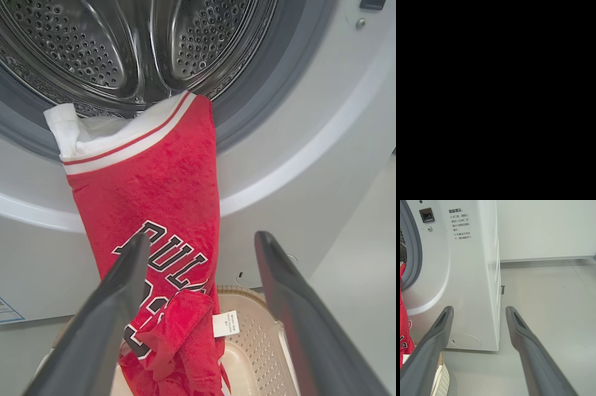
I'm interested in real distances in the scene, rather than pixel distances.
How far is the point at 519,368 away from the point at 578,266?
76.7 cm

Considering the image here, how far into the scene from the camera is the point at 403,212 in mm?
202

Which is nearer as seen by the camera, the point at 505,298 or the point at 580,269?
the point at 505,298

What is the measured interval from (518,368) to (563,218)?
2.450 feet

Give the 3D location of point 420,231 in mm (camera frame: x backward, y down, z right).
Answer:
(-224, -118, -137)

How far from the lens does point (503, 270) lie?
3.103ft

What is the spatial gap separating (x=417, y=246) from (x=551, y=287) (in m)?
0.684

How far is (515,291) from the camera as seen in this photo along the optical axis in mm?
768

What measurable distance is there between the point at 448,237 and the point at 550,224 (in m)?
0.711

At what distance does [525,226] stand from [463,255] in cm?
65.1

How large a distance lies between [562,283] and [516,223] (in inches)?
15.90

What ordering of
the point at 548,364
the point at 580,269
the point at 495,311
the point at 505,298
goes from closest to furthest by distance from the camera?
the point at 548,364 < the point at 495,311 < the point at 505,298 < the point at 580,269

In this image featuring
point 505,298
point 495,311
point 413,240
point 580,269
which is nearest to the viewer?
point 413,240

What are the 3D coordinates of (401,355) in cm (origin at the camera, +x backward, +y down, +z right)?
(-28.2, 14.3, -23.6)

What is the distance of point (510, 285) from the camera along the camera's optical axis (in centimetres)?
80.8

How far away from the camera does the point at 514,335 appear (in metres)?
0.094

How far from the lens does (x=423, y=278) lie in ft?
0.932

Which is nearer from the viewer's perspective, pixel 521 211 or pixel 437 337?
pixel 437 337

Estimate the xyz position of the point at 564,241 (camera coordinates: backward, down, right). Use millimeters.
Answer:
(-825, -307, 354)

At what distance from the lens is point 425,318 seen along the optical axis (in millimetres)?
345

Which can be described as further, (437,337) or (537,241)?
(537,241)

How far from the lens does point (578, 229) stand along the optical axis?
0.787 metres

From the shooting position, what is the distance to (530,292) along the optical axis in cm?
75.1
